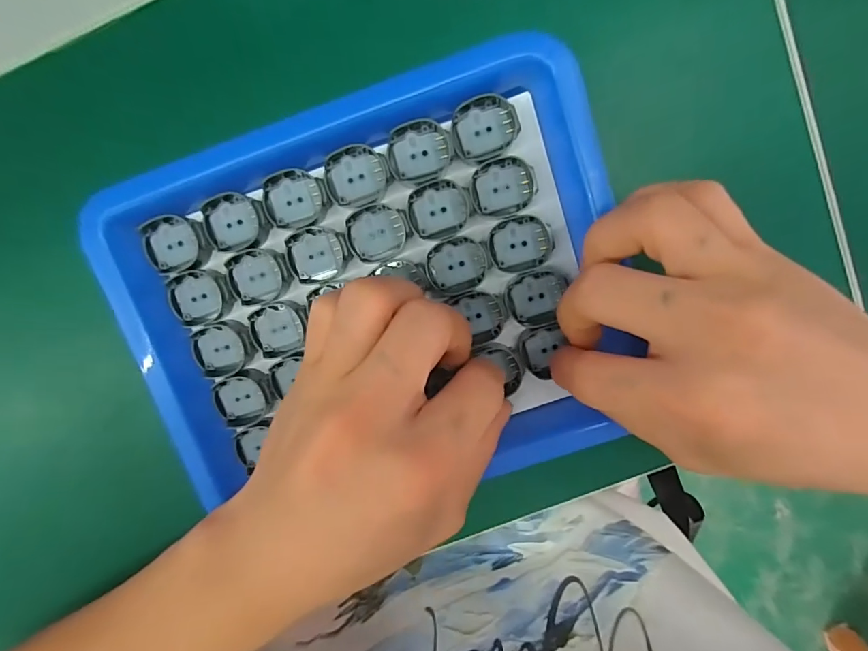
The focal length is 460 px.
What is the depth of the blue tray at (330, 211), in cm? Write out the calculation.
Opposite edges: (141, 374), (612, 199)
True size ≈ 22.8 cm
Size in the image = √((612 - 141)² + (374 - 199)²) = 502 px
Depth = focal length × true size / size in the image = 460 × 22.8 / 502 = 20.9 cm
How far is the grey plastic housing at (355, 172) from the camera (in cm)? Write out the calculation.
Opposite edges: (324, 176), (387, 176)
True size ≈ 2.8 cm
Size in the image = 387 - 324 = 63 px
Depth = focal length × true size / size in the image = 460 × 2.8 / 63 = 20.4 cm
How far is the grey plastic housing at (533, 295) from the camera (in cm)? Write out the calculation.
Opposite edges: (506, 288), (566, 288)
True size ≈ 2.7 cm
Size in the image = 566 - 506 = 60 px
Depth = focal length × true size / size in the image = 460 × 2.7 / 60 = 20.7 cm
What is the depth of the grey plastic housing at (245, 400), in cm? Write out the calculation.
Opposite edges: (214, 400), (268, 400)
True size ≈ 2.6 cm
Size in the image = 268 - 214 = 54 px
Depth = focal length × true size / size in the image = 460 × 2.6 / 54 = 22.1 cm
